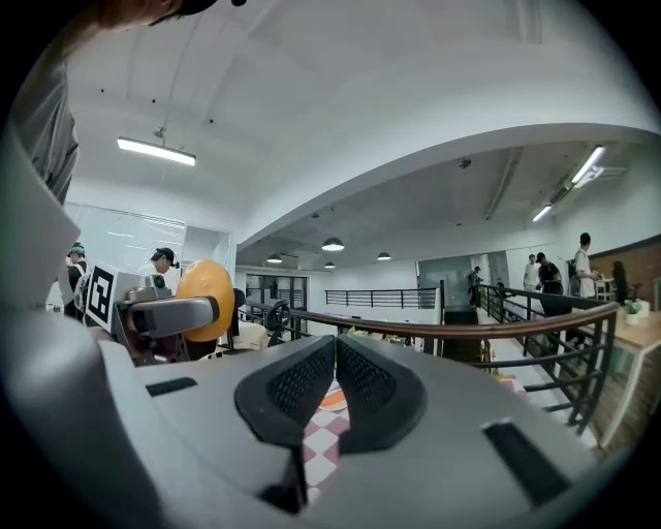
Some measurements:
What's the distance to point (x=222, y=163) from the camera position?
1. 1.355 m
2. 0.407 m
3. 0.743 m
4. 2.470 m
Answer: 4.
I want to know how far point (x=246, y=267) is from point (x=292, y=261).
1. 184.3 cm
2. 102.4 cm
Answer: 1.
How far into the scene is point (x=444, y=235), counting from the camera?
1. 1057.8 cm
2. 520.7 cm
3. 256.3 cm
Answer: 2.
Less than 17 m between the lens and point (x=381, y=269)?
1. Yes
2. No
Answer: 1.
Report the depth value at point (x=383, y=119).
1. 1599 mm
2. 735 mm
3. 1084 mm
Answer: 3.
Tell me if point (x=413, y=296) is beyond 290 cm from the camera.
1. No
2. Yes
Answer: 2.
